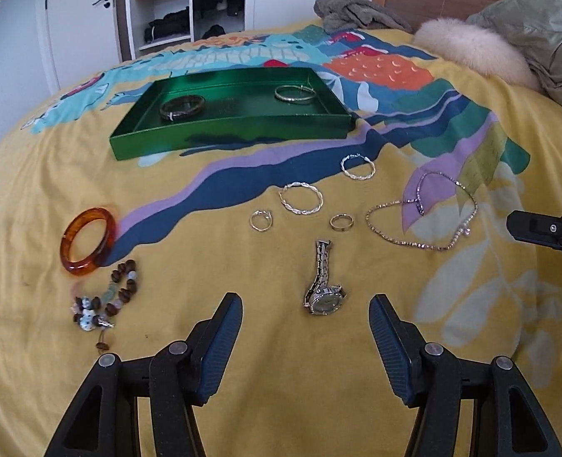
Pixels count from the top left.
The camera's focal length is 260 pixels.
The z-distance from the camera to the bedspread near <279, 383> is 136 millimeters.
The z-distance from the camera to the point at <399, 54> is 438 millimeters.
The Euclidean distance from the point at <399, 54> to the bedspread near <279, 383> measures 632 millimeters.
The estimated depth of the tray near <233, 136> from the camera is 284 millimeters.
